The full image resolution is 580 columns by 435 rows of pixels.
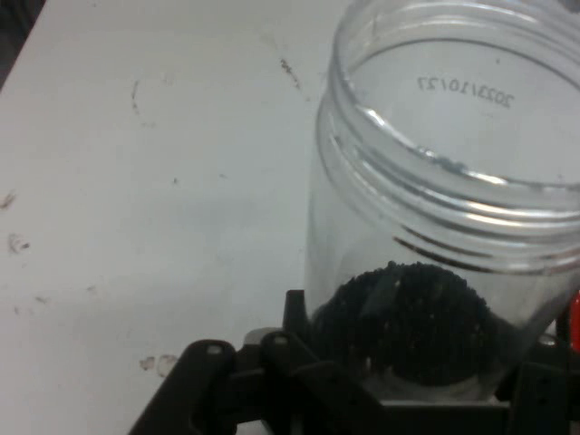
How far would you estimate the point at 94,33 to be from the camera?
1.506 feet

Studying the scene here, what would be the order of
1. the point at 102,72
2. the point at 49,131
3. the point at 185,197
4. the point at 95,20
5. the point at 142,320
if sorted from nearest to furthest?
the point at 142,320, the point at 185,197, the point at 49,131, the point at 102,72, the point at 95,20

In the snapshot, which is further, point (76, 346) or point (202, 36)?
point (202, 36)

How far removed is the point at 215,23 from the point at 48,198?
0.697 feet

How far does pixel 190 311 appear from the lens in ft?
0.959

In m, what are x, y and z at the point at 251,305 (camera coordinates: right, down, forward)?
(-0.021, 0.048, 0.293)

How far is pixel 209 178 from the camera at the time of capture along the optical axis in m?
0.353

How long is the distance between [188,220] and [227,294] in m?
0.059

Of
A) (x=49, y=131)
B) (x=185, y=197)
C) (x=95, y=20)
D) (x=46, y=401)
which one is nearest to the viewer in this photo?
(x=46, y=401)

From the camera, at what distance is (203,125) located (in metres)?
0.385

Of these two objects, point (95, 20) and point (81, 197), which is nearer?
point (81, 197)

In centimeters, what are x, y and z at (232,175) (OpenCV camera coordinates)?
(-3.7, -2.7, 35.5)

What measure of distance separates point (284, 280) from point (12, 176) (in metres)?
0.195

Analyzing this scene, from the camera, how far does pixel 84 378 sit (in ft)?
0.888

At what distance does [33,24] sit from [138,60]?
1.638 feet

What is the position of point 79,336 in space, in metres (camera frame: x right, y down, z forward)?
(-0.109, 0.062, 0.285)

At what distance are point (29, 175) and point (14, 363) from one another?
0.439 feet

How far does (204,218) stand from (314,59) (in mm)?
173

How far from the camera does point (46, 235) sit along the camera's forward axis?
328 millimetres

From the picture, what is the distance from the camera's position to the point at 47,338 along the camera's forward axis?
0.285 m

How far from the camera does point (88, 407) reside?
0.262 m

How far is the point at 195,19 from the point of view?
468 millimetres

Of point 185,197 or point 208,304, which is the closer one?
point 208,304
